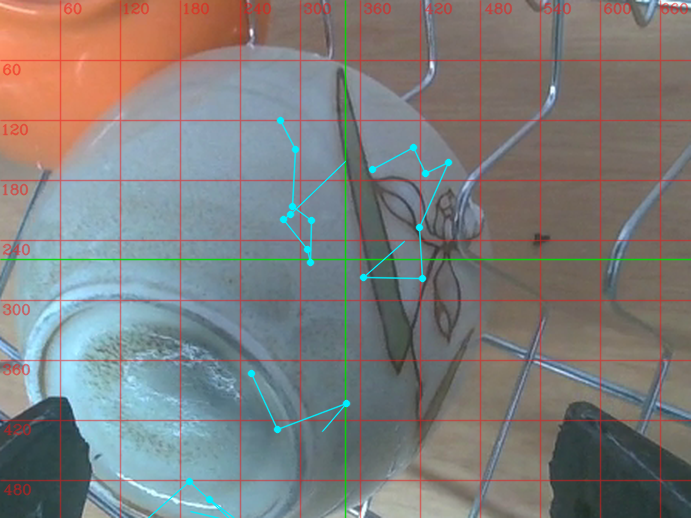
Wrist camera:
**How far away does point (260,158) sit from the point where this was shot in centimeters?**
11.0

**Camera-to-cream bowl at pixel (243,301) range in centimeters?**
10.2

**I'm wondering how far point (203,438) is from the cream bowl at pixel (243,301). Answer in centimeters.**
3.1

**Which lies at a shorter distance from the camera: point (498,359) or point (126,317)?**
point (126,317)

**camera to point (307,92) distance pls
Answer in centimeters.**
12.1

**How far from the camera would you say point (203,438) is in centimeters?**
11.5

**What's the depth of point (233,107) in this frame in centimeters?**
11.6

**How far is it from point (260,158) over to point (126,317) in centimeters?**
3.7

